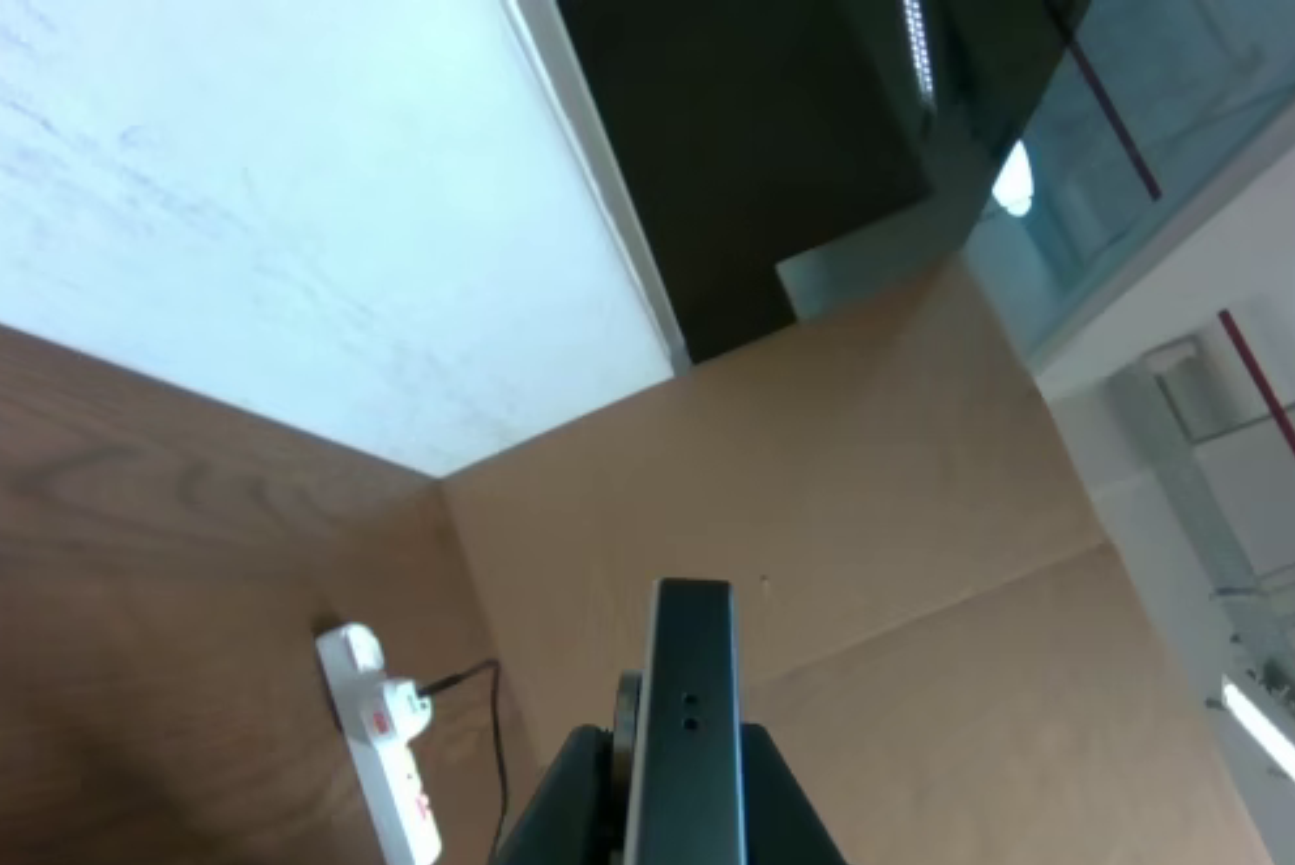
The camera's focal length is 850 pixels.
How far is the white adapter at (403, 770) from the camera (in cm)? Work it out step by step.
Real size ~ 20.5 cm
Edge pixels: (353, 625), (434, 860)
Apparent size = sqrt((434 - 353)**2 + (860 - 625)**2) = 249 px
Distance from the camera = focal length * real size / apparent size = 850 * 20.5 / 249 = 70.0 cm
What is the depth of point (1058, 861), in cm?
98.4
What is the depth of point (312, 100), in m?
0.44
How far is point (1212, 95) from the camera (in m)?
2.48
